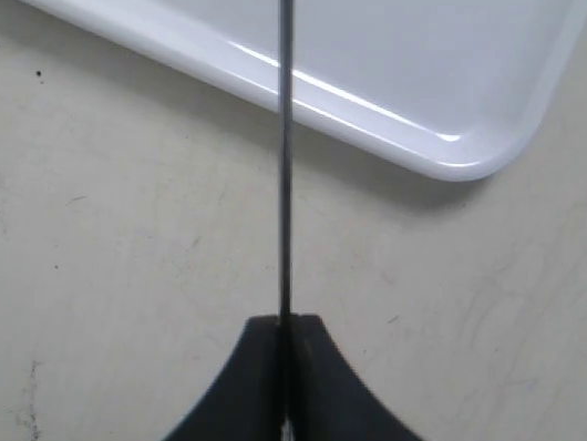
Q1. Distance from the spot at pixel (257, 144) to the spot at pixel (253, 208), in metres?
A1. 0.024 m

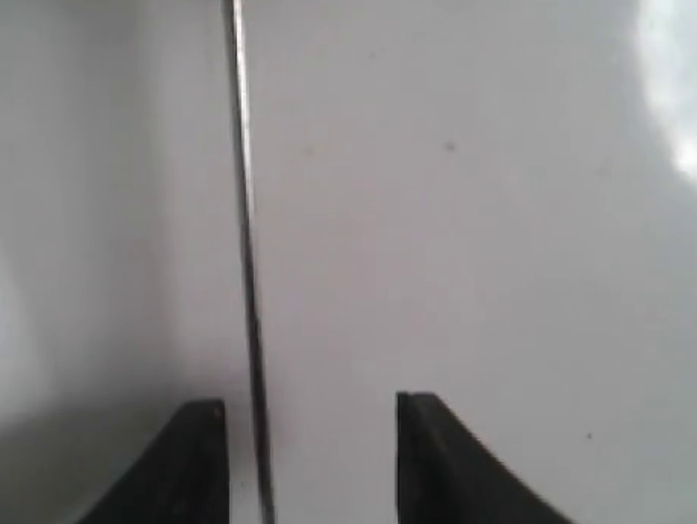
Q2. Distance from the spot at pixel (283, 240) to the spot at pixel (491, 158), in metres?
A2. 0.041 m

